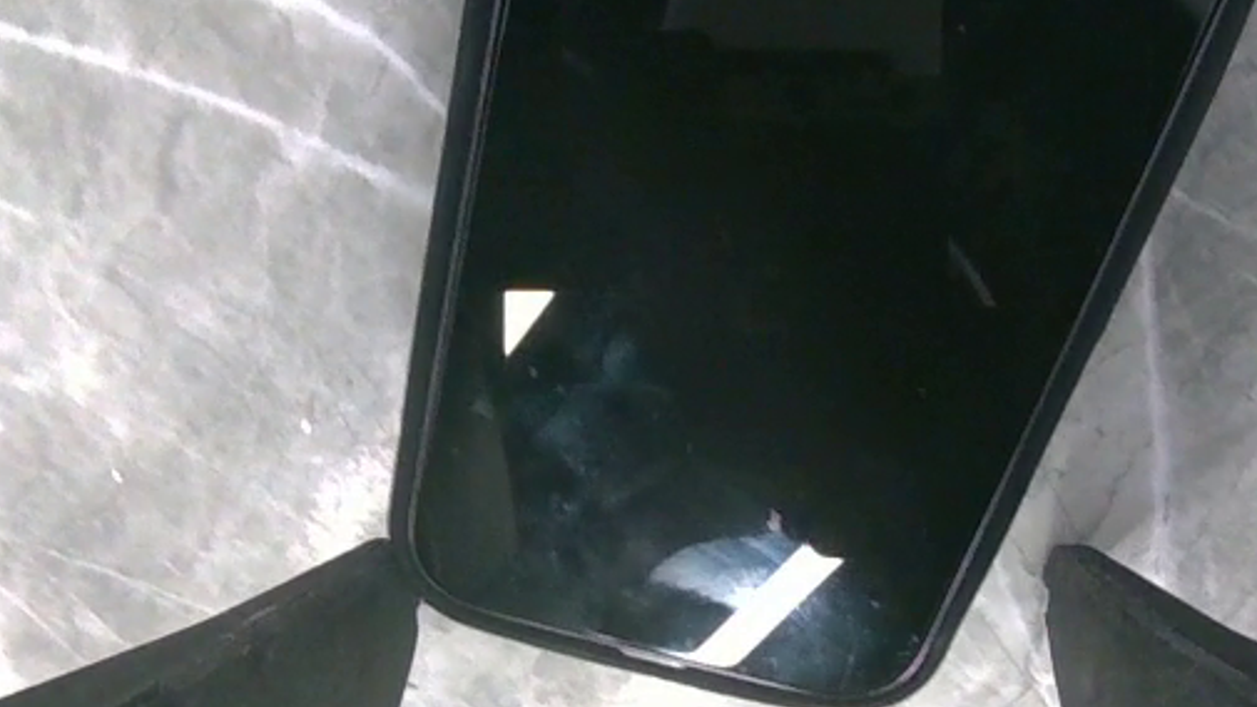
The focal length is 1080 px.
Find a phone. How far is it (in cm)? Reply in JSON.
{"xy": [845, 48], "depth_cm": 11.6}
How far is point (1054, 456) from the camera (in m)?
0.14
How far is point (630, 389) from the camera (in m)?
0.13
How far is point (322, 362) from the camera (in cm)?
13.9
